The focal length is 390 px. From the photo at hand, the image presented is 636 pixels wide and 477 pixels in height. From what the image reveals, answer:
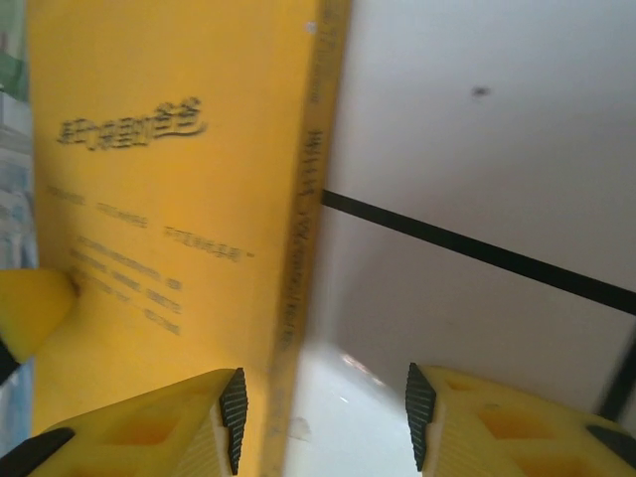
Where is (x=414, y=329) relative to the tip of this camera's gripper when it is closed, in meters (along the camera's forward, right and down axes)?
(0.000, 0.021, -0.014)

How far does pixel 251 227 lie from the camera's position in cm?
10.1

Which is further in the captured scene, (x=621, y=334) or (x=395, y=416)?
(x=395, y=416)

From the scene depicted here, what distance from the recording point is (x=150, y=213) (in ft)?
0.405

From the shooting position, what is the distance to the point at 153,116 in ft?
0.383

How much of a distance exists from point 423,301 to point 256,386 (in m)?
0.051

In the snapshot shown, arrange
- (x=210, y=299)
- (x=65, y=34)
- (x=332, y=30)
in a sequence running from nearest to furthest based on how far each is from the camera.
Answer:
1. (x=332, y=30)
2. (x=210, y=299)
3. (x=65, y=34)

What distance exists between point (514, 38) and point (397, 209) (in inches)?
1.62

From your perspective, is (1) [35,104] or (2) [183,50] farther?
(1) [35,104]

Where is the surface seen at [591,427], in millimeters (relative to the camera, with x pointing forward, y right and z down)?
(62, 44, 30)

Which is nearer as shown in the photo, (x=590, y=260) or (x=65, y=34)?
(x=590, y=260)

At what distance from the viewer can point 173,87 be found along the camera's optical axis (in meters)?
0.111

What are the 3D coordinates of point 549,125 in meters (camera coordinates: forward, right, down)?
(0.074, 0.044, -0.022)

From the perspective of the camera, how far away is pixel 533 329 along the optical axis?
0.079m

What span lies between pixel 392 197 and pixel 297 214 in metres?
0.023

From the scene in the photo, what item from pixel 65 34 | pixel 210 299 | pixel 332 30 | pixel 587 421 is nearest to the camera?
pixel 587 421

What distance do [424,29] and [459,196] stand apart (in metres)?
0.037

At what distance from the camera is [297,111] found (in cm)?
9.0

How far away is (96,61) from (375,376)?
134 mm

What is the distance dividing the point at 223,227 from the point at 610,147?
8.7 cm

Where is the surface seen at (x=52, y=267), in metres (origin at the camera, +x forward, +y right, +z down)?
(0.170, -0.116, 0.011)

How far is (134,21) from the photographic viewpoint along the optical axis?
0.117m

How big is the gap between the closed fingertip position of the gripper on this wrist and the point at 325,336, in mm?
17

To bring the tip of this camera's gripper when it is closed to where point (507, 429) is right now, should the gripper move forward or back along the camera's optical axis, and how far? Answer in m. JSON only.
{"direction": "back", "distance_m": 0.021}

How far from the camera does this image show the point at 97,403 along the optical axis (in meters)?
0.158

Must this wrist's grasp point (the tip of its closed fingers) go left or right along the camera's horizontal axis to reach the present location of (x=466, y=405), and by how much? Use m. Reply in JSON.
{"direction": "right", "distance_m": 0.024}

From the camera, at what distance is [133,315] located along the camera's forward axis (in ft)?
0.445
